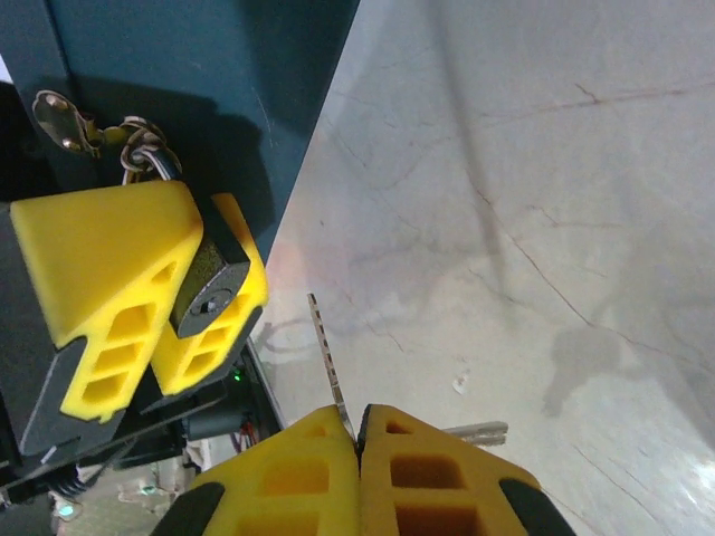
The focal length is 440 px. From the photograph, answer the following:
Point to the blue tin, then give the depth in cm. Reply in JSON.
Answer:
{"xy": [223, 68], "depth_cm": 10.4}

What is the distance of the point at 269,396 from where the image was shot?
1.306 ft

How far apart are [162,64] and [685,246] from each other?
0.120 metres

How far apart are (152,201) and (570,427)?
0.113 m

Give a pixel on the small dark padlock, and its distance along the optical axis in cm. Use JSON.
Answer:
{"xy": [210, 288], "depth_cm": 10.3}

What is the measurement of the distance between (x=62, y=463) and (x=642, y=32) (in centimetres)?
17.9

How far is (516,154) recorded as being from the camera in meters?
0.121

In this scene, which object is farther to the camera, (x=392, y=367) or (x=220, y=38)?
(x=392, y=367)

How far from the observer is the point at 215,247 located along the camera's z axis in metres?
0.099

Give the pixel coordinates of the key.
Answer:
[326, 357]

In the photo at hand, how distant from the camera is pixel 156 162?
0.114 meters

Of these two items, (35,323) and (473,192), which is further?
(473,192)

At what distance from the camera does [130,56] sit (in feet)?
0.341

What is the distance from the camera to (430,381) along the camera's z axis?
0.538 feet

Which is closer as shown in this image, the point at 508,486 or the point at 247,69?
the point at 508,486

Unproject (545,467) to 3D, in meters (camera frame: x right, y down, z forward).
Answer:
(0.052, 0.053, 0.117)

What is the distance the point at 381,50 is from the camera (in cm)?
18.4

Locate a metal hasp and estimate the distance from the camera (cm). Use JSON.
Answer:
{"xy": [141, 151], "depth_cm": 11.4}

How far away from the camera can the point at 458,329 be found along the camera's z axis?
0.148m

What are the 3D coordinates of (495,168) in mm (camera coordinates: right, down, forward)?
(42, -30, 128)

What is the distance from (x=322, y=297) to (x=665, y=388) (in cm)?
19.1
